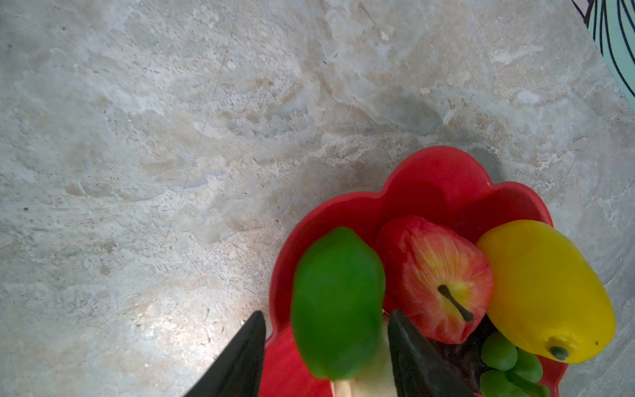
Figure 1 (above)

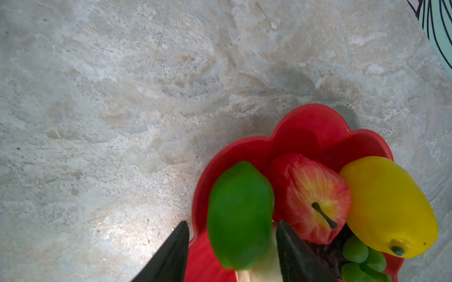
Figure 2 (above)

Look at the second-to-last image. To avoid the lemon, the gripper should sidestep left.
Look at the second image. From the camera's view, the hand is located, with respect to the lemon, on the left.
